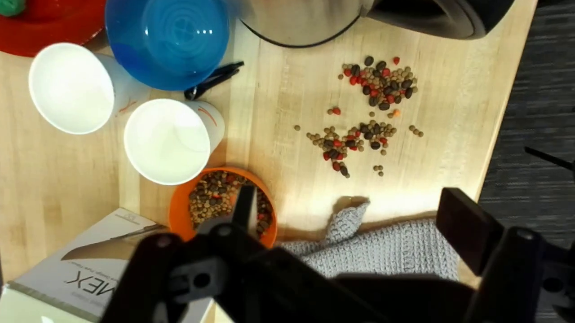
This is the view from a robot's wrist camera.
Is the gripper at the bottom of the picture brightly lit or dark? Dark, almost a silhouette
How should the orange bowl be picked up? Keep it level and lift it gently so the small round pieces inside don't spill.
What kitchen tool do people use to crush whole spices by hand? A mortar and pestle
what's the gap in depth from the spot at x=303, y=199 to the spot at x=514, y=133
Roughly is fine. Tell me briefly. 92cm, approximately.
How far away does the spot at x=70, y=201 sit from the point where this was shot? Roughly is fine. Tell me briefly. Estimated at 42cm.
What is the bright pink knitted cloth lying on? The knitted cloth is grey, and it's on a wooden surface.
which one is more distant the spot at x=44, y=124 or the spot at x=217, y=294
Tell me briefly. The spot at x=44, y=124, it's more distant.
Distance of the bowl near x=178, y=216 from the lens? Roughly is fine. Tell me briefly. The depth is 37cm.
